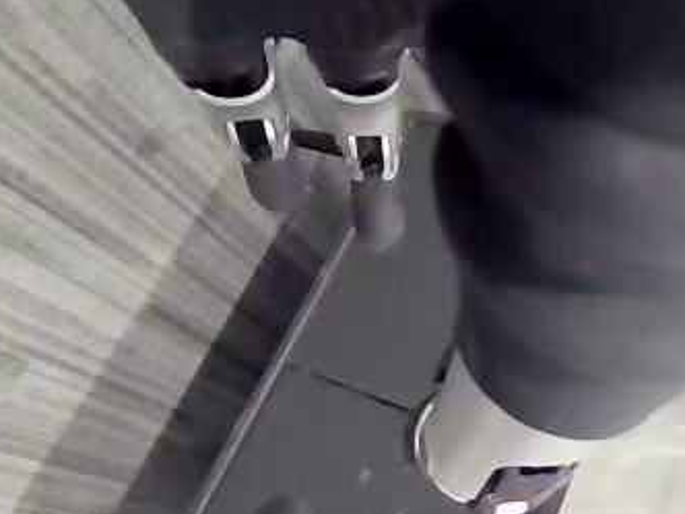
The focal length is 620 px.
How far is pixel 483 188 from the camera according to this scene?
0.236 feet

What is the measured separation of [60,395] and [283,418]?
1.036ft

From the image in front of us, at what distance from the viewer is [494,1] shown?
6.4 cm

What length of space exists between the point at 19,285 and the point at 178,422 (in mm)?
328

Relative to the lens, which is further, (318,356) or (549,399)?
(318,356)

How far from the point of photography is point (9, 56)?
28.58 inches

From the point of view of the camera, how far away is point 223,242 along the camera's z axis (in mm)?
992

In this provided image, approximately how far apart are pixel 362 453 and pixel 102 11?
566 millimetres

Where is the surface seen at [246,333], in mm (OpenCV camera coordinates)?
(-153, 130, 1071)

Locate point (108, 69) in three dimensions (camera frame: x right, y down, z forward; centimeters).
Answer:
(-26.0, -21.1, 80.5)

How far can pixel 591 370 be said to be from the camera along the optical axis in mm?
79

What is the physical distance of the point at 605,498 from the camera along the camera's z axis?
49.8 cm

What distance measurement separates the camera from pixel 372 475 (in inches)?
24.21

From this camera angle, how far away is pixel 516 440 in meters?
0.106

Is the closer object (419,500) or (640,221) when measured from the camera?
(640,221)

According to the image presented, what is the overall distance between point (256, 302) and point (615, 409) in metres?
0.998

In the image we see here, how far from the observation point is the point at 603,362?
0.077 m

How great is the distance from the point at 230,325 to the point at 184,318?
3.46 inches

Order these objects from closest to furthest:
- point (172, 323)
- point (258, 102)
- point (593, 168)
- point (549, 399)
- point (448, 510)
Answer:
1. point (593, 168)
2. point (549, 399)
3. point (258, 102)
4. point (448, 510)
5. point (172, 323)

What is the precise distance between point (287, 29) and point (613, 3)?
67mm

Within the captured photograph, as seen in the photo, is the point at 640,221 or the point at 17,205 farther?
the point at 17,205

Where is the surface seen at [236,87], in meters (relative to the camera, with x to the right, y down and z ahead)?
(-0.020, -0.033, 0.132)

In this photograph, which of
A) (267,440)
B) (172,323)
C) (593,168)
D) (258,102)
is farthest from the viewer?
(172,323)
